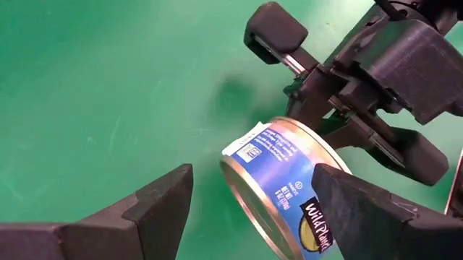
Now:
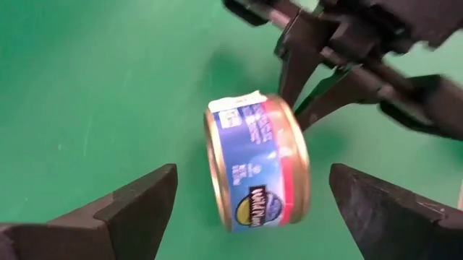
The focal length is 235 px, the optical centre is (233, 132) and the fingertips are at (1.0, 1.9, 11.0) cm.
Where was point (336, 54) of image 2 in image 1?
[340, 103]
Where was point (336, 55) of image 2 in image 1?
[340, 104]
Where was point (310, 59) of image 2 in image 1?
[321, 106]
